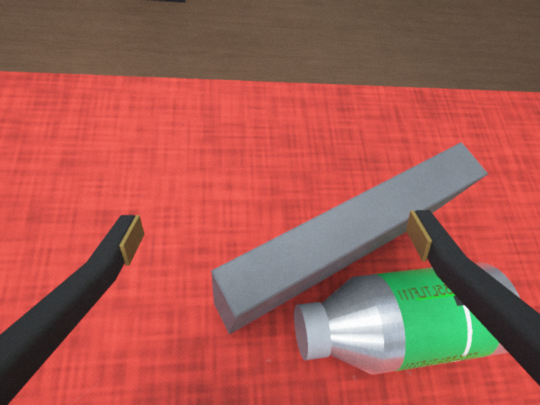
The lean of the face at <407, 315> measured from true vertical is 89 degrees.
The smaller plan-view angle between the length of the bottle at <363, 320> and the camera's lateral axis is 8 degrees.
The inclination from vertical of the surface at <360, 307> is 55 degrees.
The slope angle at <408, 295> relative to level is 21 degrees.
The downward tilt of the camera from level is 65 degrees.
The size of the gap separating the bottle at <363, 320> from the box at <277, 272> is 0.6 cm.
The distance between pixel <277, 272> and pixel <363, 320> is 7.0 cm.
